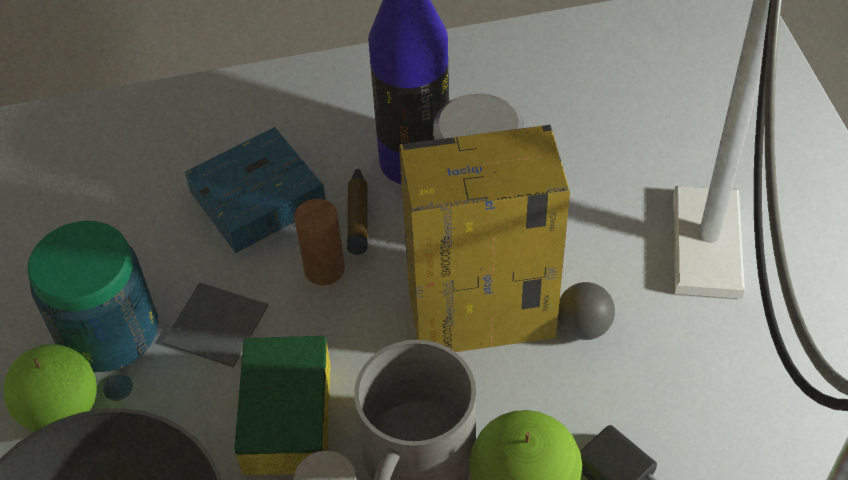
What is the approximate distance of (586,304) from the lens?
0.900 meters

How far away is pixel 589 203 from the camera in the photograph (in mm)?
1010

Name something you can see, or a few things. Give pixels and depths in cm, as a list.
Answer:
- coin (117, 387): 91.5 cm
- box (253, 188): 99.5 cm

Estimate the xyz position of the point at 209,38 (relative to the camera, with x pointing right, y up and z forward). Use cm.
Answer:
(-42.6, 40.0, 247.2)

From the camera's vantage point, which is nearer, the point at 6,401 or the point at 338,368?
the point at 6,401

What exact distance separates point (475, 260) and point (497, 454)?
0.130 metres

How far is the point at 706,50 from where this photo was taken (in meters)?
1.114

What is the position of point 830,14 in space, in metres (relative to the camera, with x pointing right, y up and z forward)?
(0.803, 0.446, 2.459)

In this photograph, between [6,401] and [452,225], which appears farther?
[6,401]

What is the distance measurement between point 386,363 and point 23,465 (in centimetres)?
25.1

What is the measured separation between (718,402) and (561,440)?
0.491 ft

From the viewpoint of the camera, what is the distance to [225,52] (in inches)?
96.30

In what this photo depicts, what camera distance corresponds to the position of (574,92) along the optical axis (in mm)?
1087

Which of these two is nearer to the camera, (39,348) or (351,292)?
(39,348)

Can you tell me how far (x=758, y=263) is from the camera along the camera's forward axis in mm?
734

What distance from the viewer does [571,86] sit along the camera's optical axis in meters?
1.091

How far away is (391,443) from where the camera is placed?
0.795 metres

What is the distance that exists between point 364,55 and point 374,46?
0.201 meters
